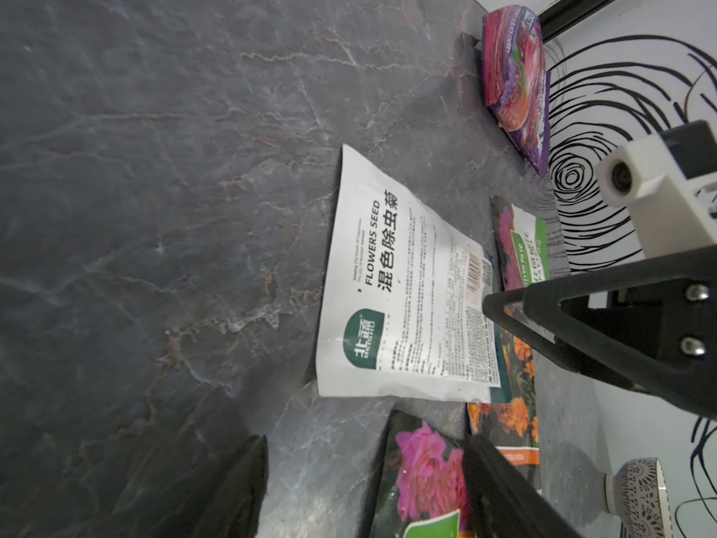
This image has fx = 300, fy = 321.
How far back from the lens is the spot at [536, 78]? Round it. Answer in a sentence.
Measured from the camera, the spot at [536, 78] is 32 cm away.
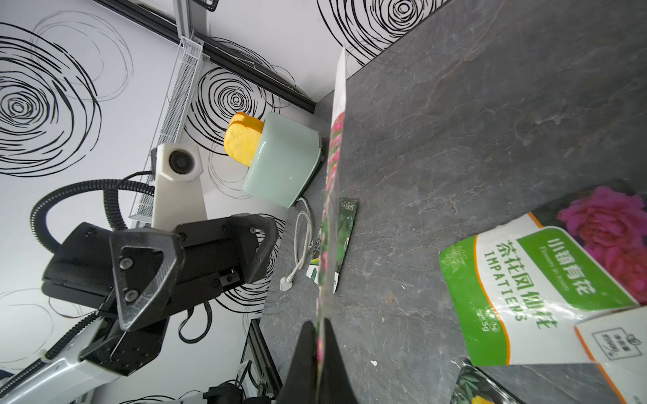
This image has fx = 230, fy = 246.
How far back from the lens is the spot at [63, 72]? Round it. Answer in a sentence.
Measured from the camera, the spot at [63, 72] is 55 cm away.
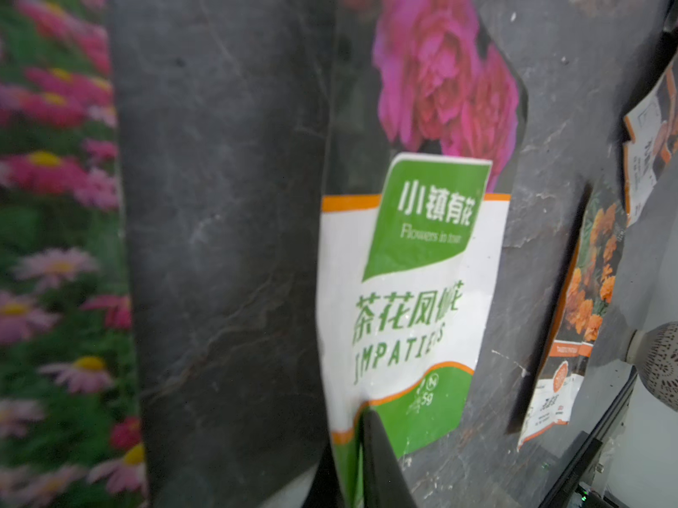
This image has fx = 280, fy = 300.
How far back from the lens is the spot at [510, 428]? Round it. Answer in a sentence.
Measured from the camera, the spot at [510, 428] is 19 cm away.
